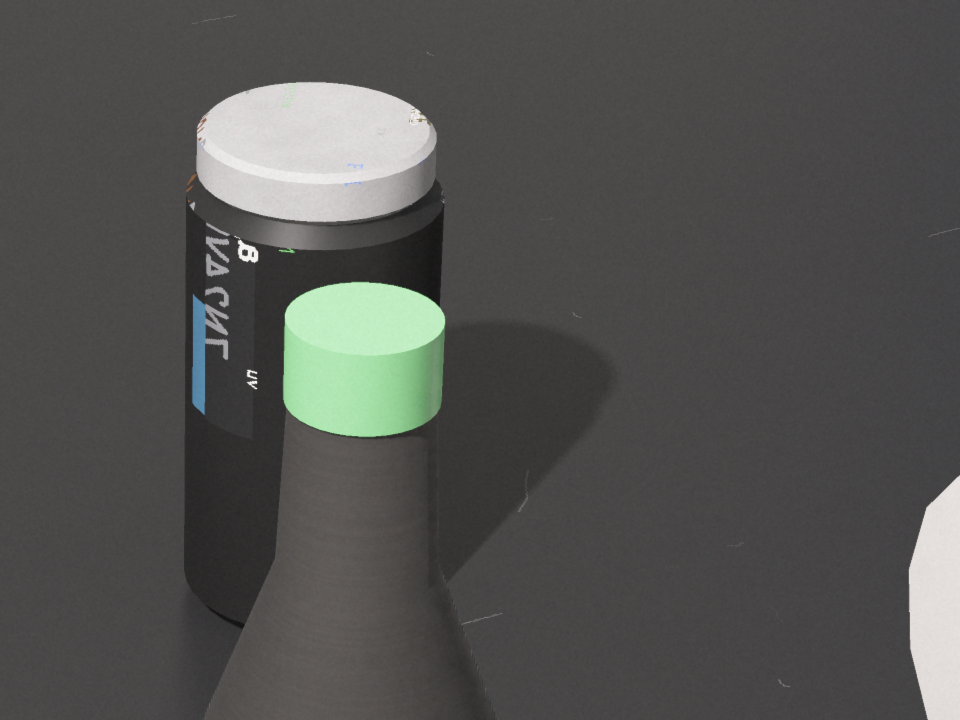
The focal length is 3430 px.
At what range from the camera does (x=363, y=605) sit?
65.2 cm

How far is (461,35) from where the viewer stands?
137.4cm

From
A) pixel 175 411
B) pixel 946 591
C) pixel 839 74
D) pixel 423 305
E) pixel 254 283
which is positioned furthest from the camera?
pixel 839 74

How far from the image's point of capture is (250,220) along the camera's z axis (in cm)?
91.2

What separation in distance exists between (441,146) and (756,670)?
36.4 centimetres

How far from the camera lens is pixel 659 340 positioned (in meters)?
1.145

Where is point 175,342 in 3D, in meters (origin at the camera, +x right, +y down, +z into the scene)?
(-0.100, -0.006, 1.128)

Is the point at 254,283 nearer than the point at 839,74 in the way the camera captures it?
Yes

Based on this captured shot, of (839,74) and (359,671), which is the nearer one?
(359,671)

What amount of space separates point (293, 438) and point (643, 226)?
0.588 meters

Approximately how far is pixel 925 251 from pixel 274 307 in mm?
368

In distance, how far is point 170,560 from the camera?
3.299ft

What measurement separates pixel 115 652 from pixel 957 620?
0.869ft

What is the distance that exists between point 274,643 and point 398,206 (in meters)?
0.272

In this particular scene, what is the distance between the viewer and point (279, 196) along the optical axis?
0.904 metres

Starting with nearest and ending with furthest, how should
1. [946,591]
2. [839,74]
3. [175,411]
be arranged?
[946,591], [175,411], [839,74]

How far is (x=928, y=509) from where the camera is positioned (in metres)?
0.811

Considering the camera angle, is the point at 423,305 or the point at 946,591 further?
the point at 946,591

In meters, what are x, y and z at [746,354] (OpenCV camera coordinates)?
(0.089, -0.002, 1.138)

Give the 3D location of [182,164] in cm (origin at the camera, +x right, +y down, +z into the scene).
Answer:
(-10.9, -7.1, 125.2)

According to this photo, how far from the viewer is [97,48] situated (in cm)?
134.5

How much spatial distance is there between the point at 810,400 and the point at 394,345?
1.625ft

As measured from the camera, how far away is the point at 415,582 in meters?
0.656
